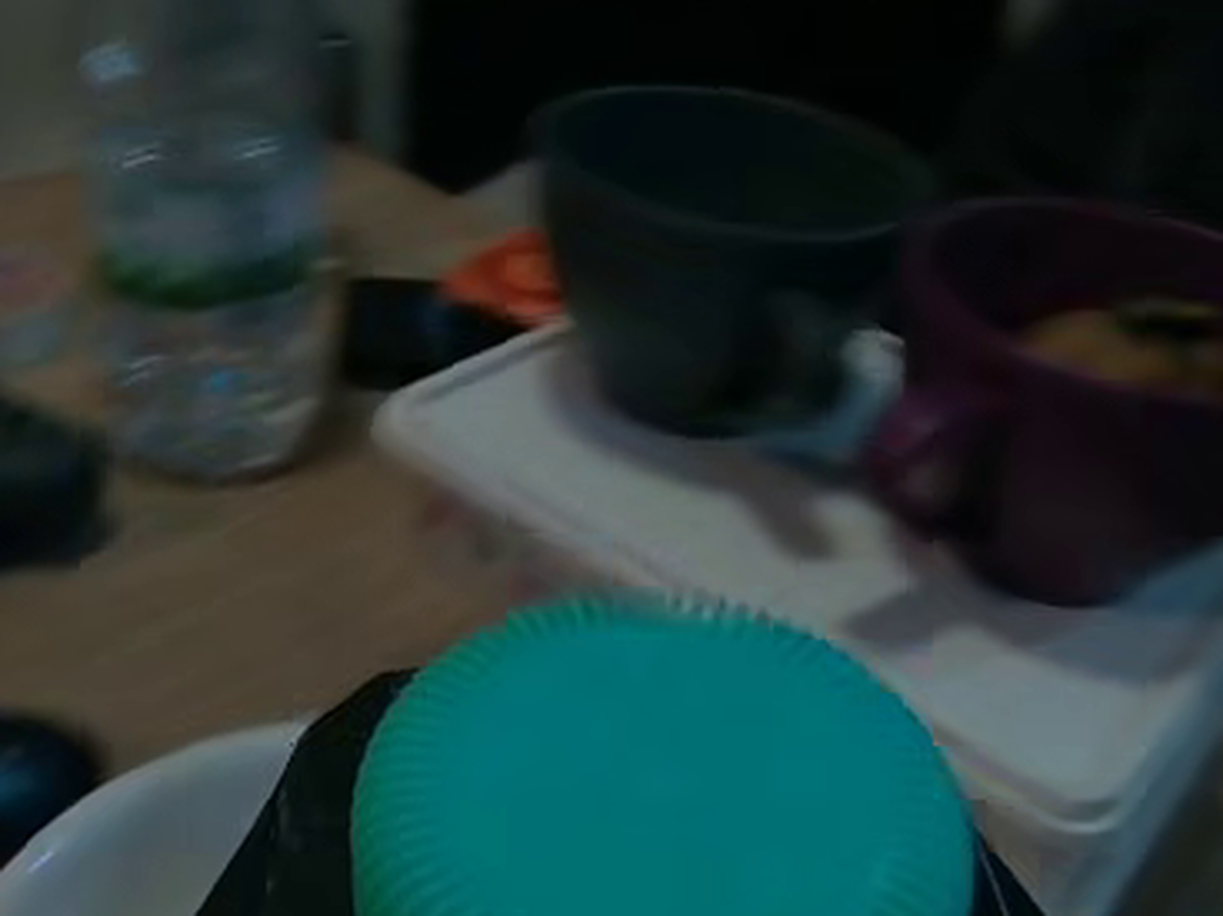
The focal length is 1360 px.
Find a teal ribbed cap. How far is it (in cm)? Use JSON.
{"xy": [664, 844], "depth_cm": 6.2}
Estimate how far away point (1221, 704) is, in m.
0.359
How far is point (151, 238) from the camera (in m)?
0.483
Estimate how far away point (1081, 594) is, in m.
0.359
